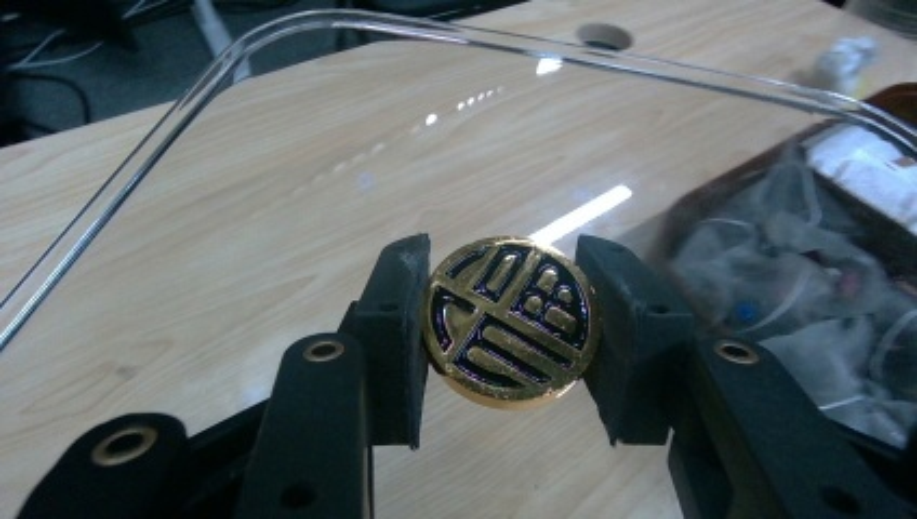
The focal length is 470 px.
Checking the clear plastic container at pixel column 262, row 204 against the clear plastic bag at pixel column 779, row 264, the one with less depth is the clear plastic bag.
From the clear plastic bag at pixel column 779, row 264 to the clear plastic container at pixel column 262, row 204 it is 0.26m.
